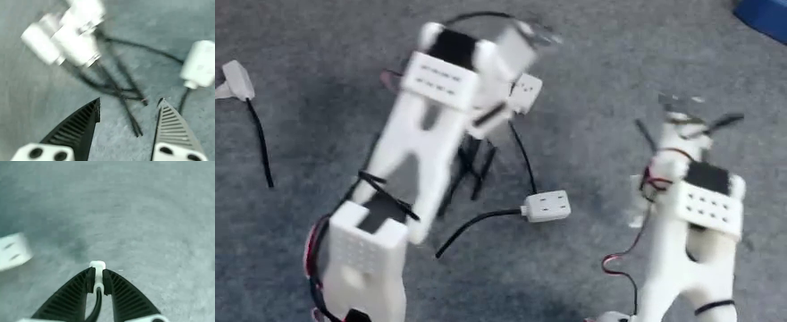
[INFO] point x=136, y=321 depth from viewpoint: 7.6 centimetres
[INFO] depth reading for point x=132, y=318: 8.0 centimetres
[INFO] camera range to the white outlet socket @ x=9, y=252: 15.2 centimetres
